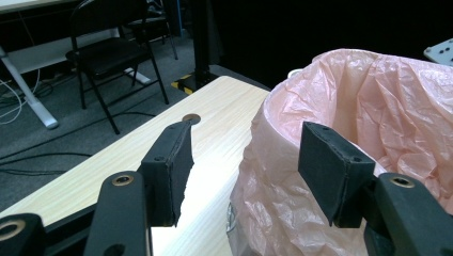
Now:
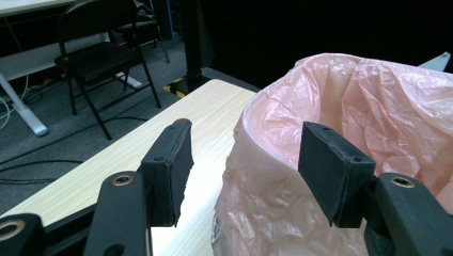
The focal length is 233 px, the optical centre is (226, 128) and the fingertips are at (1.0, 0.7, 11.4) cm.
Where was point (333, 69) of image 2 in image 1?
[350, 65]
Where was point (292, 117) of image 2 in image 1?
[310, 110]
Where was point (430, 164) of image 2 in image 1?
[447, 161]
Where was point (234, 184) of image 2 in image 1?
[251, 174]
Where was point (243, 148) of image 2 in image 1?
[263, 138]
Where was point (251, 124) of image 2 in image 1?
[271, 115]
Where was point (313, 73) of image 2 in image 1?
[330, 68]
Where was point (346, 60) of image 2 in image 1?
[363, 56]
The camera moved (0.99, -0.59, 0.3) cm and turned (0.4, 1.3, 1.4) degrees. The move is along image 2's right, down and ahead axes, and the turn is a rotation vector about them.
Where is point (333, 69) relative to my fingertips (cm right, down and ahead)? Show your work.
Match in image 1: (350, 65)
Lens distortion: small
With the camera's turn undone = (350, 65) rotated by (-0.4, -1.3, -1.4) degrees = (342, 65)
Shift in x = 342 − 333 = 9 px, too small to triangulate
Estimated depth ≈ 24.0 cm
Right of the camera ≈ 11.2 cm
Down from the camera ≈ -6.1 cm
From the fingertips = (right, down, depth) − fingertips = (11.2, -6.1, 24.0) − (1.0, 0.7, 11.4) = (10.2, -6.8, 12.6) cm
Would closing now pinch that exact spot? no
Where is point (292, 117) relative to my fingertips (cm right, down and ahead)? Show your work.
Match in image 1: (310, 110)
Lens distortion: small
With the camera's turn undone = (310, 110) rotated by (-0.4, -1.3, -1.4) degrees = (304, 110)
Shift in x = 304 − 292 = 12 px
Pixels from centre = 304 − 226 = 78 px
Depth = (focal length × move right − pixels from centre × move ahead) ÷ shift = (233 × 0.99 − 78 × 0.3) ÷ 12 = (230.67 − 23.4) ÷ 12 = 207.27 ÷ 12 = 17.3 cm
Right of the camera = (x − centre x) × depth ÷ focal length = (292 − 226) × 17.3 ÷ 233 = 4.9 cm
Down from the camera = (y − centre y) × depth ÷ focal length = (117 − 128) × 17.3 ÷ 233 = -0.8 cm
From the fingertips = (right, down, depth) − fingertips = (4.9, -0.8, 17.3) − (1.0, 0.7, 11.4) = (3.9, -1.5, 5.9) cm
Would closing now pinch that exact spot? no
